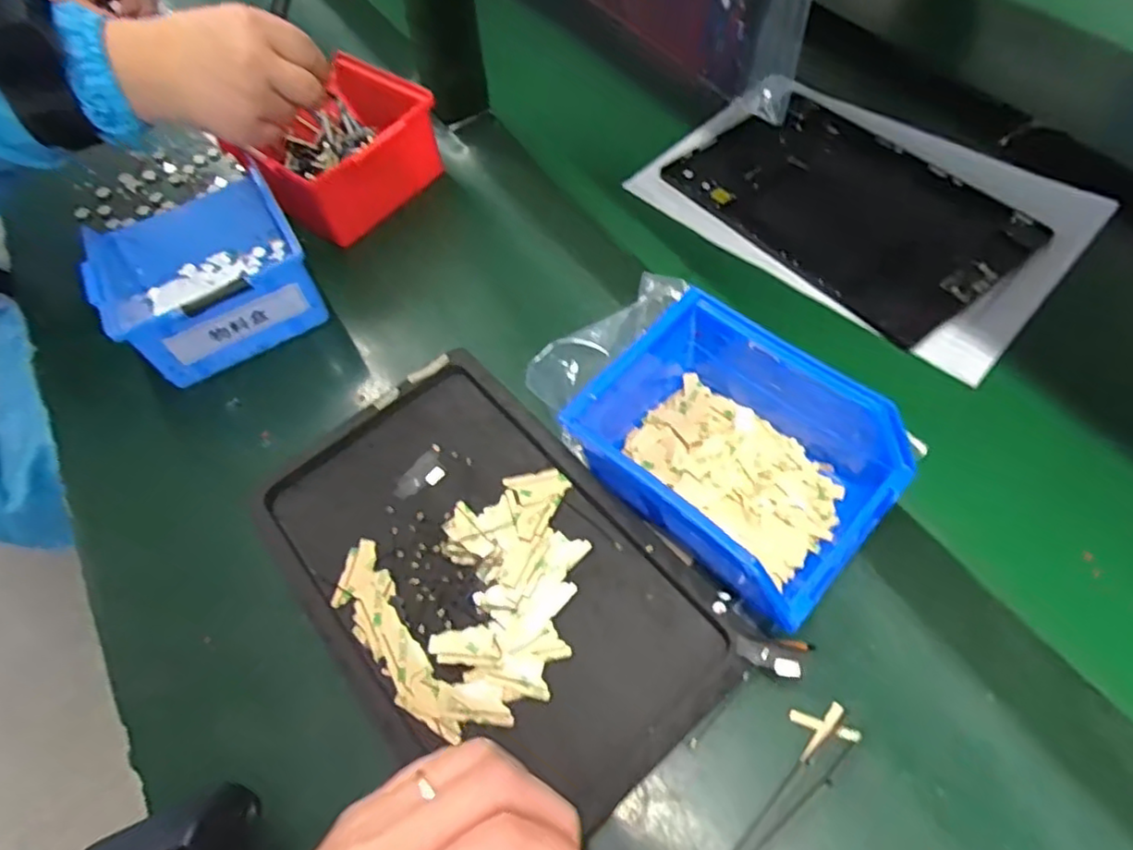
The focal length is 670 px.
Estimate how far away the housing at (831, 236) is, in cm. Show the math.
Opposite edges: (661, 172), (1050, 236)
Real size: about 28.9 cm
Size in the image = sqrt((1050 - 661)^2 + (236 - 172)^2) = 394 px
Distance = focal length * real size / size in the image = 670 * 28.9 / 394 = 49.1 cm
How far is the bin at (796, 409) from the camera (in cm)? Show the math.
Opposite edges: (624, 350), (860, 549)
Real size: about 15.6 cm
Size in the image = sqrt((860 - 624)^2 + (549 - 350)^2) = 309 px
Distance = focal length * real size / size in the image = 670 * 15.6 / 309 = 33.8 cm
